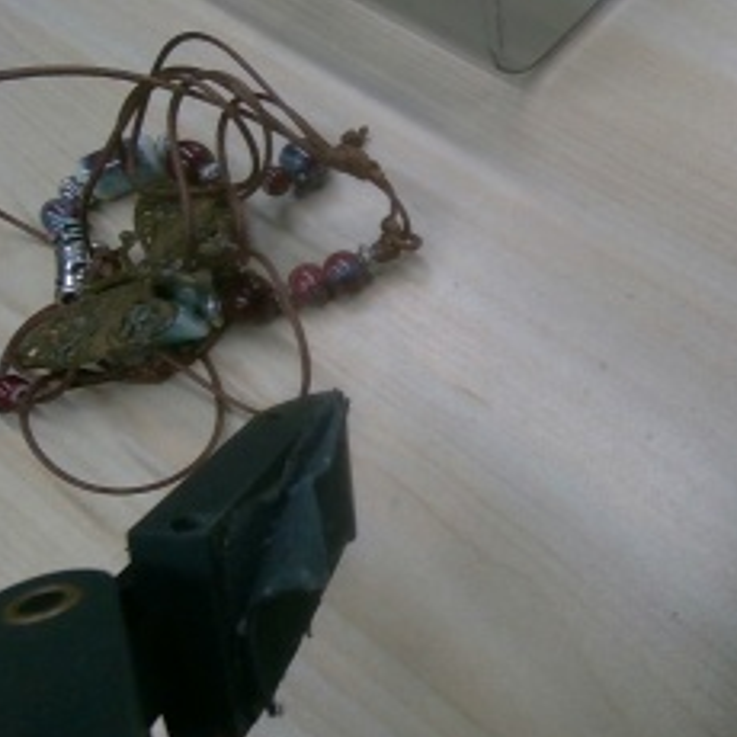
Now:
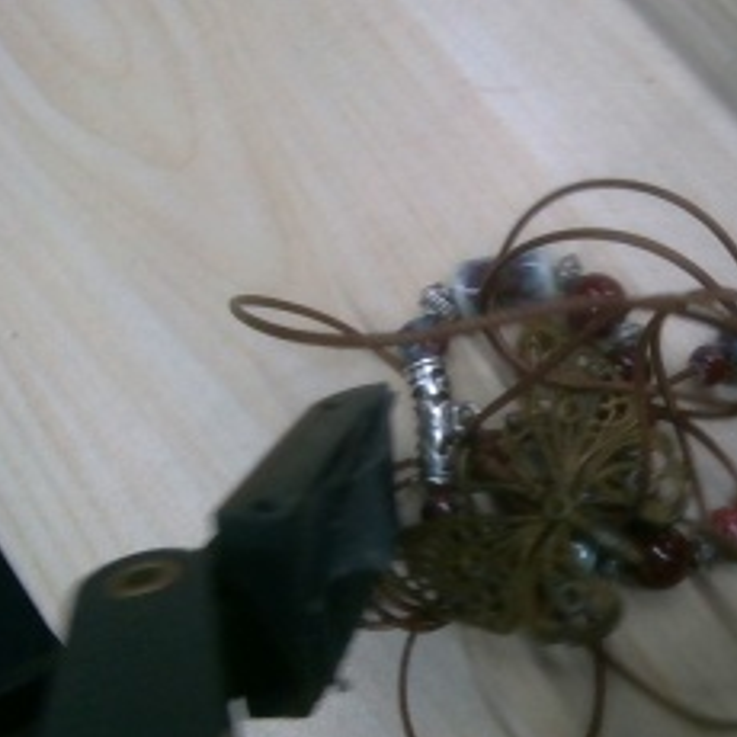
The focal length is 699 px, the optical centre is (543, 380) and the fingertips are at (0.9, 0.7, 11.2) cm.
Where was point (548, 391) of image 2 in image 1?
[147, 204]
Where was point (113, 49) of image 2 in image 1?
out of view
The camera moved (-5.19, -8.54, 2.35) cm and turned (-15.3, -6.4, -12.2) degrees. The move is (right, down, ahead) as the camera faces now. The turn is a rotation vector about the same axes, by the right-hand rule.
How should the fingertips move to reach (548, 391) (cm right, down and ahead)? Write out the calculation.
Same point in image 1: (147, 204)
Lens distortion: small
Without the rotation = (147, 204) rotated by (15.3, 6.4, 12.2) degrees = (271, -78)
Parallax in y = -78 − 391 = -469 px
Pixels from centre = -78 − 380 = -458 px
Depth = (focal length × move down − pixels from centre × move ahead) ÷ parallax = (699 × (-8.54) − (-458) × 2.35) ÷ (-469) = (-5969.46 − (-1076.3)) ÷ (-469) = -4893.16 ÷ (-469) = 10.4 cm
Right of the camera = (x − centre x) × depth ÷ focal length = (548 − 543) × 10.4 ÷ 699 = 0.1 cm
Down from the camera = (y − centre y) × depth ÷ focal length = (391 − 380) × 10.4 ÷ 699 = 0.2 cm
From the fingertips = (right, down, depth) − fingertips = (0.1, 0.2, 10.4) − (0.9, 0.7, 11.2) = (-0.8, -0.5, -0.8) cm
Between the fingers? yes
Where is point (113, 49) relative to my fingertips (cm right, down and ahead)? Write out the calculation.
Same point in image 1: out of view, so can't triangulate
Estimated depth ≈ 12.7 cm
Right of the camera = (x − centre x) × depth ÷ focal length = (113 − 543) × 12.7 ÷ 699 = -7.8 cm
Down from the camera = (y − centre y) × depth ÷ focal length = (49 − 380) × 12.7 ÷ 699 = -6.0 cm
From the fingertips = (right, down, depth) − fingertips = (-7.8, -6.0, 12.7) − (0.9, 0.7, 11.2) = (-8.7, -6.7, 1.5) cm
Between the fingers? no
